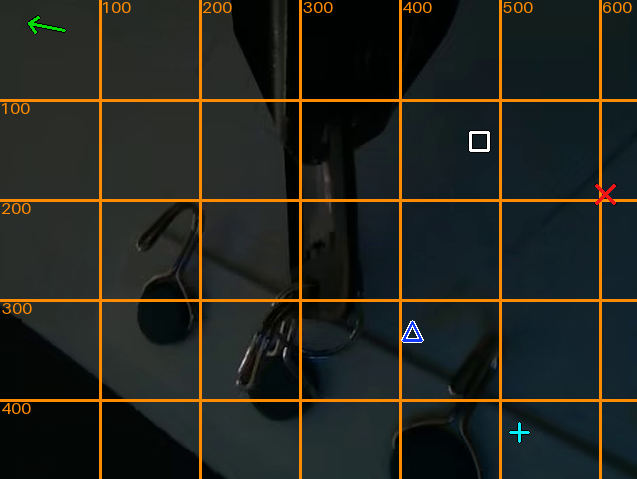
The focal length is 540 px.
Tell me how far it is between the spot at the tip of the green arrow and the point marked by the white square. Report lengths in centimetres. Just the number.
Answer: 18.0
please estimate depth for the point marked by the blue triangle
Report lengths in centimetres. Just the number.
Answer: 12.9
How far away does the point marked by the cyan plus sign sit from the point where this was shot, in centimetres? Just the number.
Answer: 11.8
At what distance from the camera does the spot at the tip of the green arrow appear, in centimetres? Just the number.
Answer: 20.1
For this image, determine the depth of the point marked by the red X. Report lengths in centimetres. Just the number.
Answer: 11.5
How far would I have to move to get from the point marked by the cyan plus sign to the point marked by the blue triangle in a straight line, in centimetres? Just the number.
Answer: 3.0
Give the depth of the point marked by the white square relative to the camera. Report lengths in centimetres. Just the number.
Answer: 12.6
